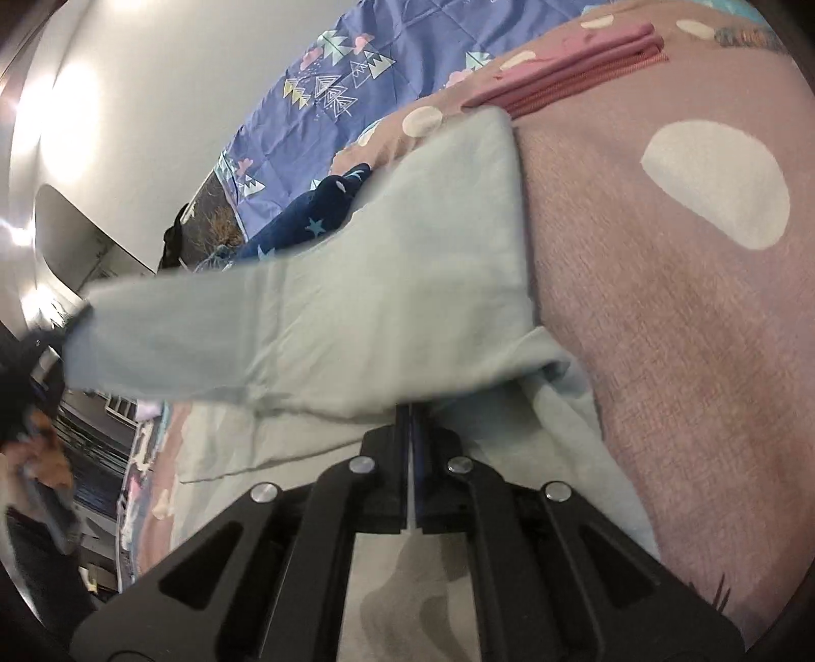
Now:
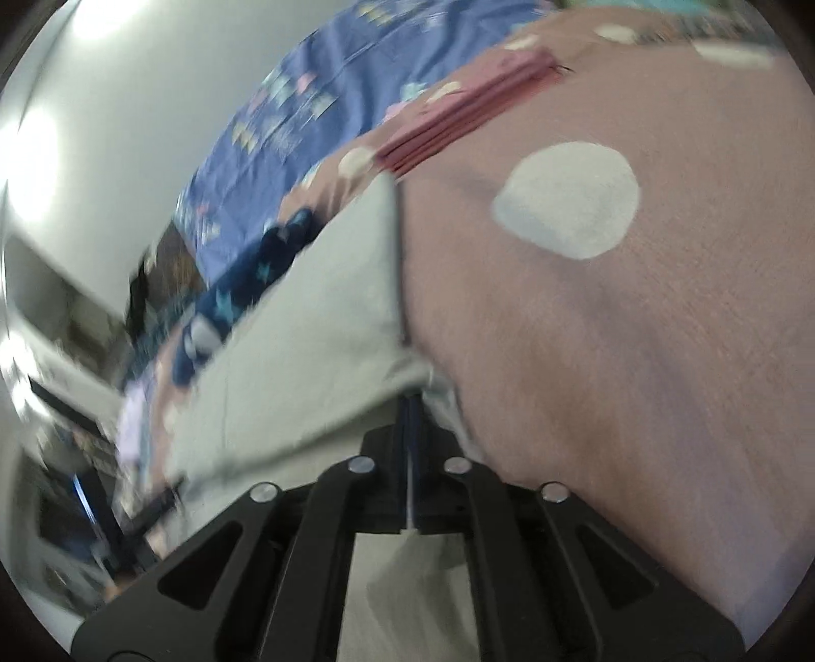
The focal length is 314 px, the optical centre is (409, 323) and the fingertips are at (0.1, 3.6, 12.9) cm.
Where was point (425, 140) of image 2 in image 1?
[519, 97]
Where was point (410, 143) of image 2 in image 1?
[499, 99]
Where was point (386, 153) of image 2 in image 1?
[471, 105]
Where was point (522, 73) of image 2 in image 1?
[629, 44]
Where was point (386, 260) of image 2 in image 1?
[512, 201]
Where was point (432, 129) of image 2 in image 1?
[527, 87]
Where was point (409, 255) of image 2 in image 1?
[536, 205]
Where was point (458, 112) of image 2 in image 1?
[557, 73]
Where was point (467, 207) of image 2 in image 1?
[611, 163]
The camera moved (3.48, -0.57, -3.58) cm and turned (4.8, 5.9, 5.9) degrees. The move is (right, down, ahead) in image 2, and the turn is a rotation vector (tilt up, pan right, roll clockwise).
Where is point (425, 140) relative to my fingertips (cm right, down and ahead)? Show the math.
In image 1: (519, 97)
Lens distortion: too large to triangulate
Depth ≈ 21.8 cm
Right of the camera ≈ 1.3 cm
Down from the camera ≈ -14.5 cm
From the fingertips = (right, down, depth) - fingertips = (1.3, -14.5, 21.8) - (0.1, 3.6, 12.9) = (1.2, -18.1, 8.9) cm
Between the fingers? no
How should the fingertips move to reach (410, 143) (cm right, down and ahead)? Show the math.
In image 1: (499, 99)
Lens distortion: too large to triangulate
Depth ≈ 22.3 cm
Right of the camera ≈ 0.1 cm
Down from the camera ≈ -14.5 cm
From the fingertips = (right, down, depth) - fingertips = (0.1, -14.5, 22.3) - (0.1, 3.6, 12.9) = (0.0, -18.1, 9.4) cm
Between the fingers? no
